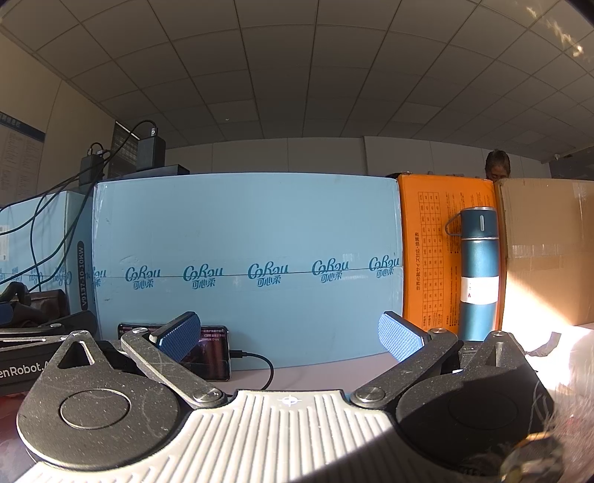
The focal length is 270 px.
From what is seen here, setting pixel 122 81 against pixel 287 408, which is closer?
pixel 287 408

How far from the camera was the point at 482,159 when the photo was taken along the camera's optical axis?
3747mm

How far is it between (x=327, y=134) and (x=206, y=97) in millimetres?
1924

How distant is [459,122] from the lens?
3079mm

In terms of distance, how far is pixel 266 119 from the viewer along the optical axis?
337.8 cm

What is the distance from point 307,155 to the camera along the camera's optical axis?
13.116 feet

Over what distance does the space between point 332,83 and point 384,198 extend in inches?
107.77

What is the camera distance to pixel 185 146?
4.033 metres

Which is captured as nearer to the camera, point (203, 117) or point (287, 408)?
point (287, 408)

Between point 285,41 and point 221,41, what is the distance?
538 mm

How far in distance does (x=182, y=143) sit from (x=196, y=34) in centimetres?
242.3

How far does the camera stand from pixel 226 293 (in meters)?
0.356

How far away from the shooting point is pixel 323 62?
218.6 centimetres

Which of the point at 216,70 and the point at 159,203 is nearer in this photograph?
the point at 159,203

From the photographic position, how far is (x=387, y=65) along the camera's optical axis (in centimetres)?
213.2

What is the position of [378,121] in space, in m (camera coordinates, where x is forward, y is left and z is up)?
(3.417, -1.281, 1.744)

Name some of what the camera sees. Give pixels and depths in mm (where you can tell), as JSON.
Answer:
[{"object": "blue flask", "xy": [479, 271], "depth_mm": 334}, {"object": "brown carton", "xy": [550, 249]}, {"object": "person", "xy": [498, 165]}, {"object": "orange box", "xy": [442, 253], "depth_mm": 400}]

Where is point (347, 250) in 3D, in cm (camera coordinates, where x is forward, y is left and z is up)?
(38.7, -8.7, -0.5)
